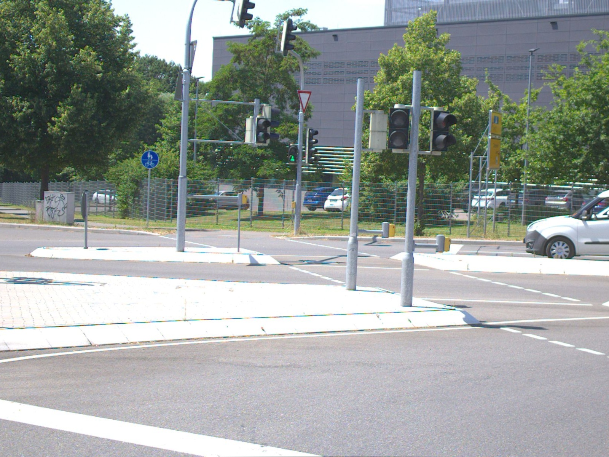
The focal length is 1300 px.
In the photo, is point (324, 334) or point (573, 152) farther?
point (573, 152)

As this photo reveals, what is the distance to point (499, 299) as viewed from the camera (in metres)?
21.1

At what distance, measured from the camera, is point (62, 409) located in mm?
9133

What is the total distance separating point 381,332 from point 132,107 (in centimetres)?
3706

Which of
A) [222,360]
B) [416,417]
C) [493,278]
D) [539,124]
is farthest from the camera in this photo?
[539,124]

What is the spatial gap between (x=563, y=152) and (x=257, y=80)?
18148 mm

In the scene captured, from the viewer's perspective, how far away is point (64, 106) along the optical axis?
1986 inches

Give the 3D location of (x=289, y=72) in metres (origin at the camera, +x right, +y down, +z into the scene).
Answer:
(-0.71, -7.32, 61.56)

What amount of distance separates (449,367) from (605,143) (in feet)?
125

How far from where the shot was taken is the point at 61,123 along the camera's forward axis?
1943 inches

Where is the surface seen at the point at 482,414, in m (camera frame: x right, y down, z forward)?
(1.33, 1.38, 9.72)

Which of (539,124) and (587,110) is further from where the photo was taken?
(539,124)

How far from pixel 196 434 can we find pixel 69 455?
3.25 ft

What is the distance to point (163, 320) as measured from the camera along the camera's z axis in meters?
14.1

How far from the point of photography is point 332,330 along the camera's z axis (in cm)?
1526

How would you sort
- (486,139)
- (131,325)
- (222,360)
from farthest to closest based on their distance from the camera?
(486,139), (131,325), (222,360)

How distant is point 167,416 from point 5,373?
2300mm

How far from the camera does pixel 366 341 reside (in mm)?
14566

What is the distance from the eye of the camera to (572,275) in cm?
2658

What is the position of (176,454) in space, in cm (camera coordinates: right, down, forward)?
(-76, 132, 769)

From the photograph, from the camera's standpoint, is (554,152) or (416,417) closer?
(416,417)

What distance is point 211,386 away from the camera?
1055 centimetres

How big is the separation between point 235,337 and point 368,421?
17.1 ft
